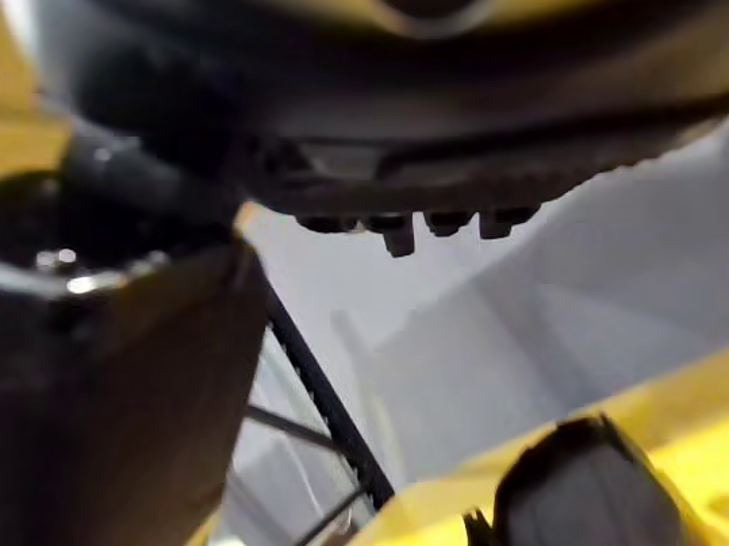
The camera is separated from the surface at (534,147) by 6.2cm.
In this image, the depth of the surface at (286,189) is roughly 6.4cm.
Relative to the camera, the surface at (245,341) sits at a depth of 6.6cm.
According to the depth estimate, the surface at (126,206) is 5.6cm from the camera.
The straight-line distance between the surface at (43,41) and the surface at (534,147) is 6.3cm.
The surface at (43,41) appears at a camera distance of 4.8cm.
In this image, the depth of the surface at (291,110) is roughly 5.4cm.
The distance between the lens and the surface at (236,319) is 6.3cm.
